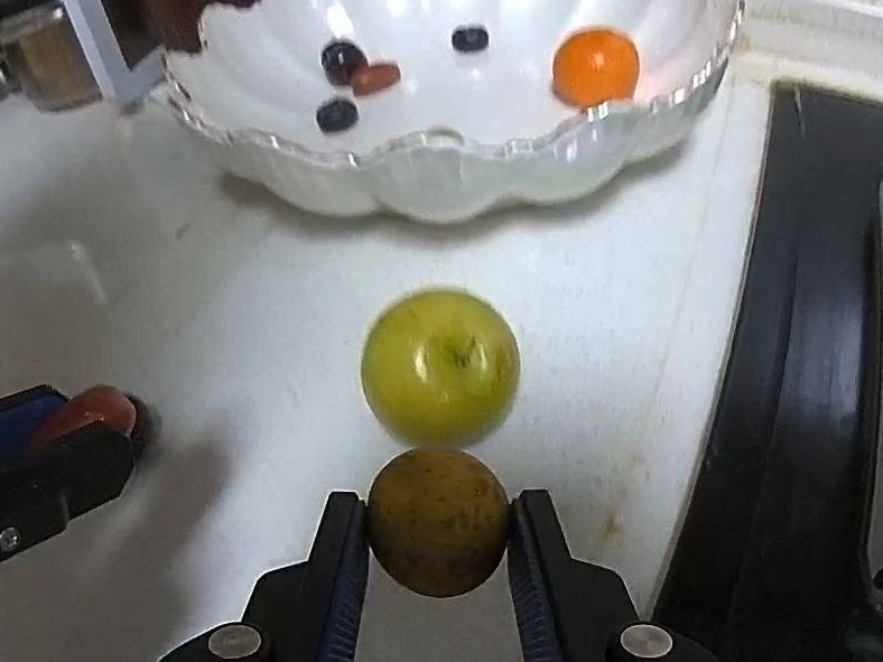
Would a student be correct in claiming the camera is closer to the speckled yellow-brown fruit at (438, 522) than to the green apple?
yes

If detections are sorted by top-left-origin y in ascending order, which comes first, the speckled yellow-brown fruit at (438, 522) or the green apple?
the green apple

